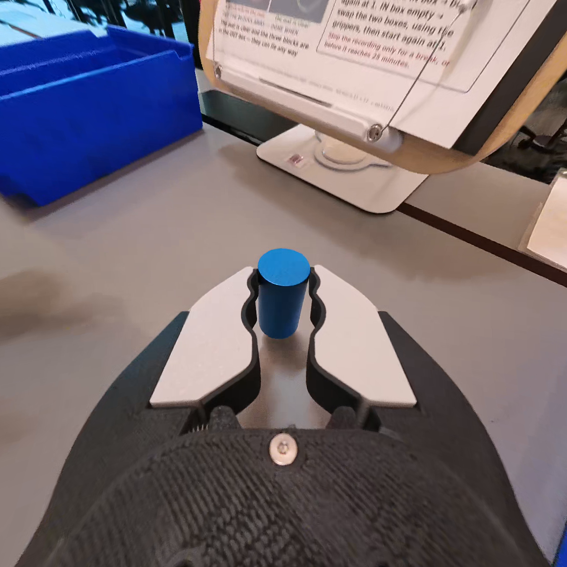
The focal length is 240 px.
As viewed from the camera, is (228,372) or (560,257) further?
(560,257)

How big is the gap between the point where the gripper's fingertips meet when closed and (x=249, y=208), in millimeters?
173

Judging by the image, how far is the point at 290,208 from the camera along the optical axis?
0.947ft

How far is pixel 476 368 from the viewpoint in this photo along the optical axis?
181mm

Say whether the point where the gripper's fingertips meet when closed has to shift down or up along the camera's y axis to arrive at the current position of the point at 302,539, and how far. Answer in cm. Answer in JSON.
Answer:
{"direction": "down", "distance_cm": 4.9}

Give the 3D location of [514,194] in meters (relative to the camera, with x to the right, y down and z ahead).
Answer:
(0.293, -0.113, 0.302)

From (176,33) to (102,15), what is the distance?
1.062m

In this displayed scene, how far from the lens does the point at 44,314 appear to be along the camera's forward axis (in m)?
0.208

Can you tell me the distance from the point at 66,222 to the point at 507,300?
18.34 inches

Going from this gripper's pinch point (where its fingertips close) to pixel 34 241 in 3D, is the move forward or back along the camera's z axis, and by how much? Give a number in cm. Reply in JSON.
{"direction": "forward", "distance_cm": 11.3}

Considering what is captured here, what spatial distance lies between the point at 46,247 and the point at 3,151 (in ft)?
0.324

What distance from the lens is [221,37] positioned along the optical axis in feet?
0.825

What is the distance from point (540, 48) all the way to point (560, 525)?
0.265 m

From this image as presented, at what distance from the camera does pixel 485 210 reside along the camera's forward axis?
11.25 inches

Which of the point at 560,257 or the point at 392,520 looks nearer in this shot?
the point at 392,520

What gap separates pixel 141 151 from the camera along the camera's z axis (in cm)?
34.7

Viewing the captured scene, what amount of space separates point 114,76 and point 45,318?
278 mm

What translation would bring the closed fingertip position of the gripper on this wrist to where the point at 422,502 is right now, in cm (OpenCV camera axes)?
(2.5, 4.7, -10.2)

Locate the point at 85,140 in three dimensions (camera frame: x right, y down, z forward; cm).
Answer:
(-23.8, -17.3, 28.7)

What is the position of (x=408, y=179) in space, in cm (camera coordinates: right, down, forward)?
(16.6, -13.8, 31.5)

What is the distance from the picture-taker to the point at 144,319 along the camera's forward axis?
0.675ft

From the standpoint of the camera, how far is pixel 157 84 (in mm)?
314

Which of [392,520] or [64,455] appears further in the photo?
[64,455]

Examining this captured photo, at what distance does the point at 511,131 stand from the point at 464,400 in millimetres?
177

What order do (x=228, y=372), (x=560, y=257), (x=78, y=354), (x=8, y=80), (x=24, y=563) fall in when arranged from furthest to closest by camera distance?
(x=8, y=80) > (x=560, y=257) > (x=78, y=354) > (x=228, y=372) > (x=24, y=563)

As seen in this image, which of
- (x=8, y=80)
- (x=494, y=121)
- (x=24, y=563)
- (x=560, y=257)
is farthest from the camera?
(x=8, y=80)

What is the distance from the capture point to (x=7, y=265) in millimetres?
239
